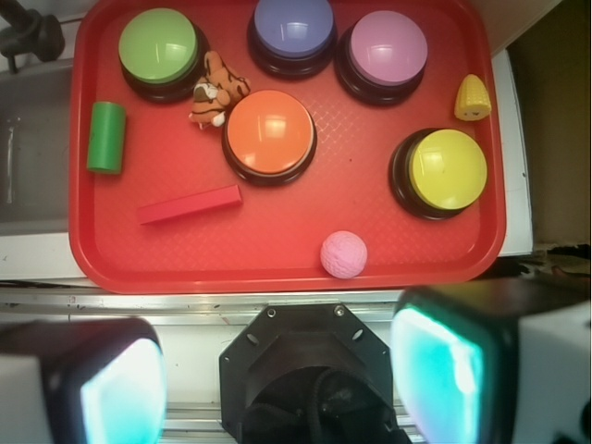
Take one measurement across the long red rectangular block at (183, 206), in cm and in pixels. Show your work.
Real size ≈ 8.9 cm
Edges: (138, 216), (240, 194)
Size in the image = √((240 - 138)² + (216 - 194)²) = 104 px
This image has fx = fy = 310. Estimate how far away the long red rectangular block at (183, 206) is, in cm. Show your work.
Distance from the camera = focal length × real size / size in the image = 310 × 8.9 / 104 = 26.5 cm
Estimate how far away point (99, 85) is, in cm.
28.8
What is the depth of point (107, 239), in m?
0.28
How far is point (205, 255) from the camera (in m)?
0.28
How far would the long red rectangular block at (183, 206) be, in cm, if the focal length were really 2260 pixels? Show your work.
Distance from the camera = focal length × real size / size in the image = 2260 × 8.9 / 104 = 193.4 cm
